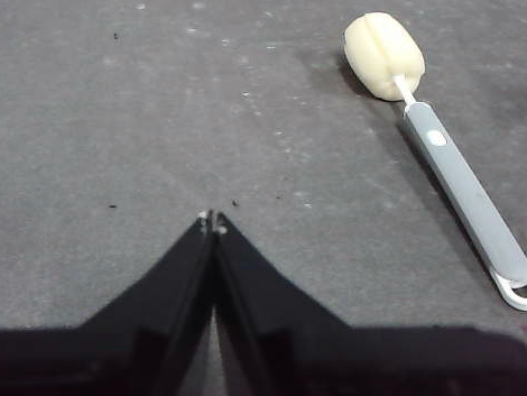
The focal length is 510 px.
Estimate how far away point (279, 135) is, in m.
0.376
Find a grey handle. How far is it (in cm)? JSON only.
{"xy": [489, 232], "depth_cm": 27.9}
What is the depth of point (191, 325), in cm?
9.4
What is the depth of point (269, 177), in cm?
33.4
